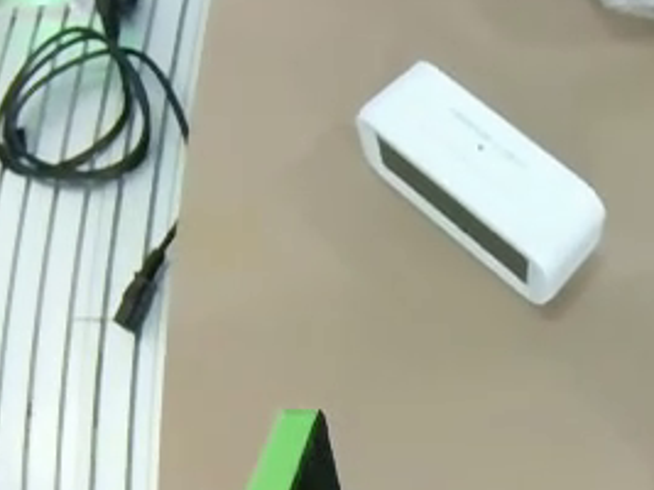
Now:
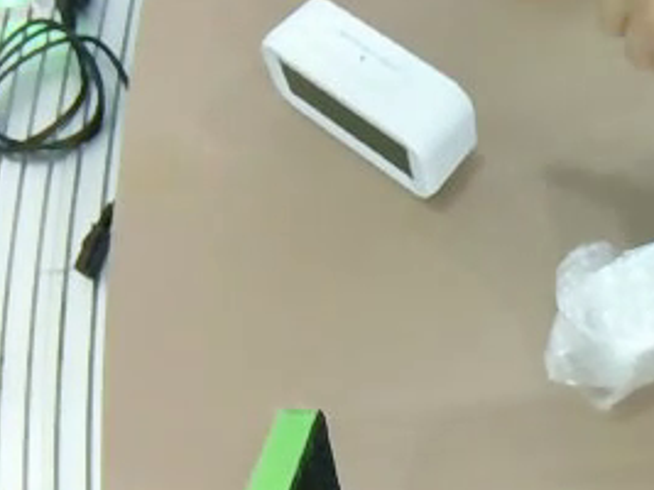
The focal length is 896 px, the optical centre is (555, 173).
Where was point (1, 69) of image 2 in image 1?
[32, 80]
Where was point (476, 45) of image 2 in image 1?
[595, 121]
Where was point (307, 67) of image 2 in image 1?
[412, 150]
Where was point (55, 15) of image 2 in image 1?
[95, 22]
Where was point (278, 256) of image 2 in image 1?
[365, 359]
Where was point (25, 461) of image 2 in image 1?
out of view
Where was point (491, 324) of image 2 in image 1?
[607, 455]
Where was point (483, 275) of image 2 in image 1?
[600, 398]
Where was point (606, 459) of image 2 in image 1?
out of view
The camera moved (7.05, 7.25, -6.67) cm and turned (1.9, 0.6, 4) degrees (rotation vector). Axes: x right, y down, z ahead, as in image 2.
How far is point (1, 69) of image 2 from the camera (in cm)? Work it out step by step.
Match in image 1: (32, 80)
Lens distortion: too large to triangulate
Depth ≈ 74.8 cm
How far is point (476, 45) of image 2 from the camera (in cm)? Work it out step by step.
Match in image 1: (595, 121)
Lens distortion: small
With the camera's turn undone = (595, 121) rotated by (-1.9, -0.6, -4) degrees = (583, 148)
Disparity in x = 583 - 476 = 107 px
Pixels from centre = 583 - 555 = 28 px
Depth = (focal length * move right - pixels from centre * move ahead) / disparity = (896 * 7.05 - 28 * (-6.67)) / 107 = (6316.8 - (-186.76)) / 107 = 6503.56 / 107 = 60.8 cm
